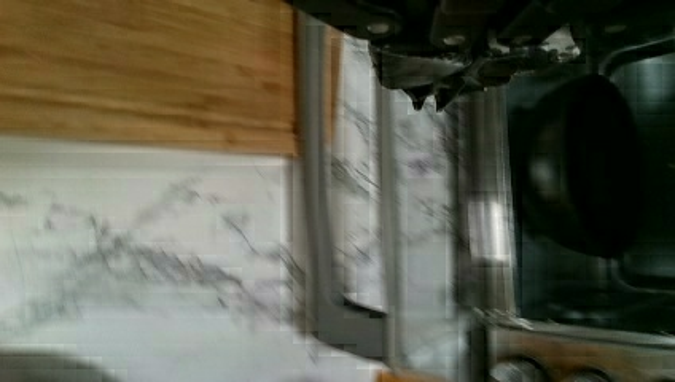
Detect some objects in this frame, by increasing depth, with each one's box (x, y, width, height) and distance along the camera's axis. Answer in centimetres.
wooden cutting board: [0, 0, 298, 154], 28.8 cm
stainless steel stove: [466, 54, 209, 328], 42.9 cm
black frying pan: [511, 75, 131, 183], 47.3 cm

